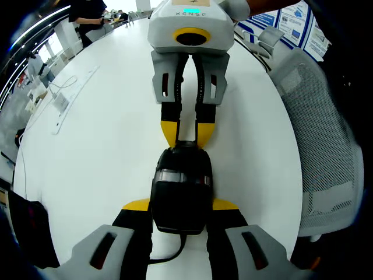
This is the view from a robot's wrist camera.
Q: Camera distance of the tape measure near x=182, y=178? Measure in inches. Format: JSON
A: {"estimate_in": 3.1}
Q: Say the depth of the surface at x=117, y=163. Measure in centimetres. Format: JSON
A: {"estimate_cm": 17.2}
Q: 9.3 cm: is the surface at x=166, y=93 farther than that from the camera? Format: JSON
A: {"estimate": true}
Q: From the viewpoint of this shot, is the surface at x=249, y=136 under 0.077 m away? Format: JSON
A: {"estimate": false}
